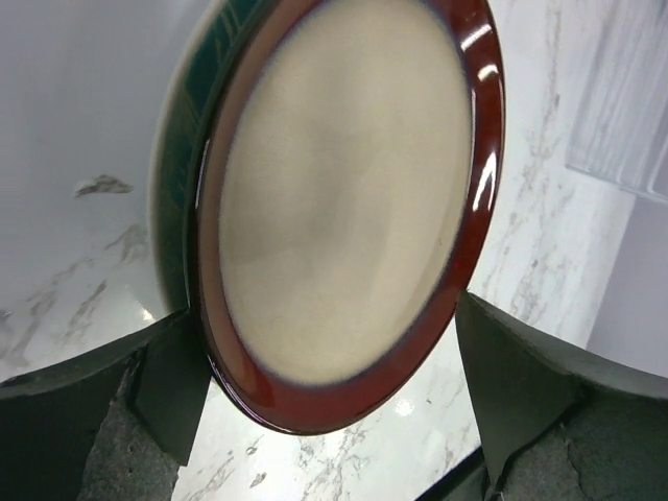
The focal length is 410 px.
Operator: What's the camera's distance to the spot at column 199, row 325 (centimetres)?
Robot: 12.8
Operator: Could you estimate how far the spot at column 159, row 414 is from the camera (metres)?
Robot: 0.101
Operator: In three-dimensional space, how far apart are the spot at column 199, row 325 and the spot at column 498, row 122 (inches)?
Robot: 8.3
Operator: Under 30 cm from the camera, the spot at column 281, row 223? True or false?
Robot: true
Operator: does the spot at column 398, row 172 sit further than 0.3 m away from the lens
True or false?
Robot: false
